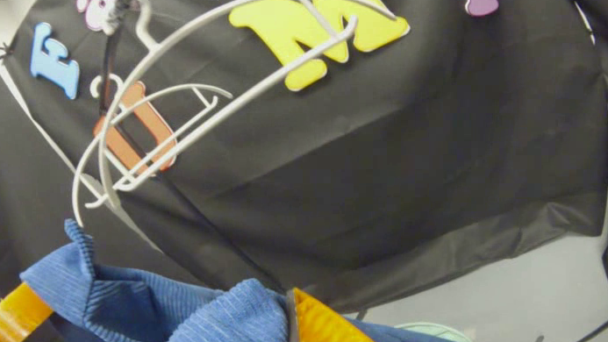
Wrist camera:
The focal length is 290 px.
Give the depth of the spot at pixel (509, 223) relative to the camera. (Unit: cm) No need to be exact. 97
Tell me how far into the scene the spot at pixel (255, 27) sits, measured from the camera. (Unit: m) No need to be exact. 0.59
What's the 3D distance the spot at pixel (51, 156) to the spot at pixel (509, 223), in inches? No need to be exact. 66
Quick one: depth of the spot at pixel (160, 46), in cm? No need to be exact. 22
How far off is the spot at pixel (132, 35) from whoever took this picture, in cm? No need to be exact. 60
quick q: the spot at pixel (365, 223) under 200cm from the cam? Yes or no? Yes.
